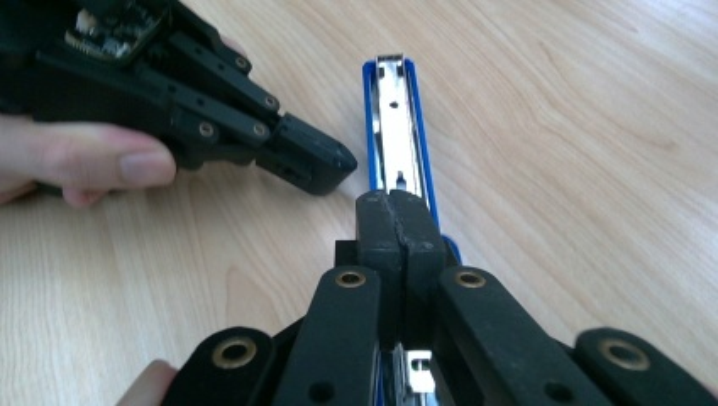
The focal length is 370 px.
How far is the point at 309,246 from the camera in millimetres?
173

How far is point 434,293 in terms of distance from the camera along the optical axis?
0.075m

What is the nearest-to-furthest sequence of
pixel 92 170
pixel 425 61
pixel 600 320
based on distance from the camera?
pixel 92 170
pixel 600 320
pixel 425 61

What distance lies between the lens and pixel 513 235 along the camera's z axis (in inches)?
6.69

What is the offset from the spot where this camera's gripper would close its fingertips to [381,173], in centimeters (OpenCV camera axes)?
(0.1, -1.9, 4.0)

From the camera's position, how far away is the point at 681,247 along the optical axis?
0.535 ft

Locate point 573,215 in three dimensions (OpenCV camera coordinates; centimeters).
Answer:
(10.2, 0.6, 17.3)

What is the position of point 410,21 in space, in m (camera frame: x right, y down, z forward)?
(0.036, -0.124, 0.251)

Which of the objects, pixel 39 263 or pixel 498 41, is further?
pixel 498 41

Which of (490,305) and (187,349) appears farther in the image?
(187,349)

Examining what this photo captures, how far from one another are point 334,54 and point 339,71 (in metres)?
0.016

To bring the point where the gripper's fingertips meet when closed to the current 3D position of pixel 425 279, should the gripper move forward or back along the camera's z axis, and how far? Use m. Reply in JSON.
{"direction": "back", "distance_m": 0.036}

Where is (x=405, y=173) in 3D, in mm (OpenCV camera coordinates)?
(19, -12, 149)

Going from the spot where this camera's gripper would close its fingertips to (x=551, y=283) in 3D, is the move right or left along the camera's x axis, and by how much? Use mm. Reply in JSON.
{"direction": "right", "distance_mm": 74}

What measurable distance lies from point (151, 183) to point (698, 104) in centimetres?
27.7

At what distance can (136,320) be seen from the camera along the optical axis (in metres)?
0.160

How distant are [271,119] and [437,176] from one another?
0.086 m

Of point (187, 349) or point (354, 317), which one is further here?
point (187, 349)

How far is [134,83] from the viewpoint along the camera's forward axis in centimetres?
11.7

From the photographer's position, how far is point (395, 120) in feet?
0.524

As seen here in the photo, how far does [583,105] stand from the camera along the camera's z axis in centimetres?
20.6

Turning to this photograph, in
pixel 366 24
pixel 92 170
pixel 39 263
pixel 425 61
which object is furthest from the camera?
pixel 366 24

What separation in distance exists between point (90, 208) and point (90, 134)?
92mm

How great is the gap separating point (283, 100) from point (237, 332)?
18.2 cm

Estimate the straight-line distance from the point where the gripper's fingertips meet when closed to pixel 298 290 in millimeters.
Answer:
69

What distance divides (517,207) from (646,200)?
0.062 meters

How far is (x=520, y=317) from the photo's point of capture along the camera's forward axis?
2.38 inches
